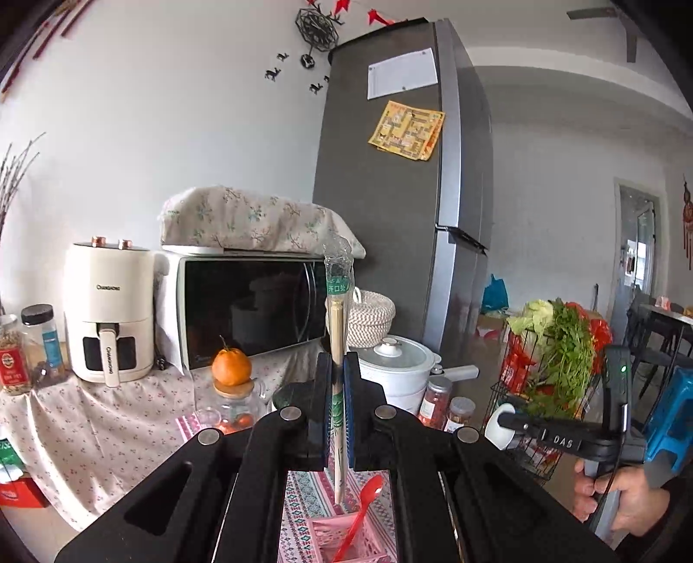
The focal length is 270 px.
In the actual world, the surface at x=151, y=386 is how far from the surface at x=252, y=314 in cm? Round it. 31 cm.
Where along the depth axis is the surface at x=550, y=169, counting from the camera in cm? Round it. 202 cm.
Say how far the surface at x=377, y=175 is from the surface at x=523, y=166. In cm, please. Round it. 256 cm.
